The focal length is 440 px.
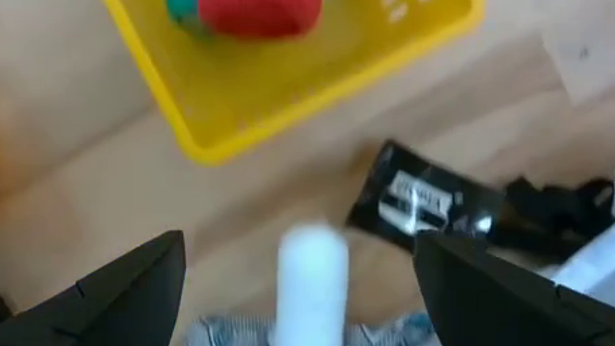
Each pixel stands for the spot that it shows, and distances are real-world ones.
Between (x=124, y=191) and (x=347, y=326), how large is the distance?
0.12 metres

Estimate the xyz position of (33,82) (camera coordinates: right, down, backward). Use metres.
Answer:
(-0.123, -0.041, -0.183)

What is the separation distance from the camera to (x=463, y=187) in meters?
0.21

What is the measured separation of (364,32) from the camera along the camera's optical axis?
0.660 feet

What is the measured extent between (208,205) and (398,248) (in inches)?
3.66

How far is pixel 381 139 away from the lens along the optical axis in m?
0.21

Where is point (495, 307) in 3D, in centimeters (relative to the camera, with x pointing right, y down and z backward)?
(3.2, 2.3, -7.9)

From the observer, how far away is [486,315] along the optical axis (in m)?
0.08

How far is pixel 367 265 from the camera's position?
0.21m

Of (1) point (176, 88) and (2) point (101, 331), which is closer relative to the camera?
(2) point (101, 331)

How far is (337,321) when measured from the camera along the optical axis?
0.19 meters

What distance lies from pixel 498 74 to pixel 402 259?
0.10 metres

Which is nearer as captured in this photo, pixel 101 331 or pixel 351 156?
pixel 101 331

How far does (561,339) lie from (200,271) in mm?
163

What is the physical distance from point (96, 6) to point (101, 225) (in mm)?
99

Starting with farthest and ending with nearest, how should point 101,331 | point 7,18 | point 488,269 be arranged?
point 7,18 → point 488,269 → point 101,331

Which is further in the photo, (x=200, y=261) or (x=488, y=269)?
(x=200, y=261)

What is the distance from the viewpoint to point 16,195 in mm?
186

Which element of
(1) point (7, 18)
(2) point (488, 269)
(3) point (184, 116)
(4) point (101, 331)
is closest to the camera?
(4) point (101, 331)

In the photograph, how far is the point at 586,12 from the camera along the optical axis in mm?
219

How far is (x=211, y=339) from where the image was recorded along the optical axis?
0.19 metres

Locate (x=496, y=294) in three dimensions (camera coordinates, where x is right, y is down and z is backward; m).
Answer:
(0.032, 0.021, -0.078)

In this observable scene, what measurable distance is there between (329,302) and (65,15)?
0.557 ft
